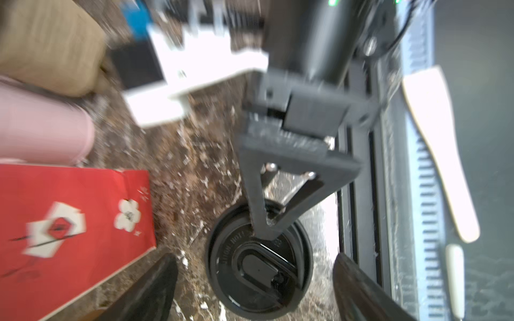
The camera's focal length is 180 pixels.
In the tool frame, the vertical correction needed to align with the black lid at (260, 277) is 0.04 meters down.
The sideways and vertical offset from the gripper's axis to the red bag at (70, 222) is 0.16 meters left and 0.03 meters down.
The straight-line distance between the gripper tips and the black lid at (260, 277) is 0.05 meters.
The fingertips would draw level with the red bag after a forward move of 0.05 meters.
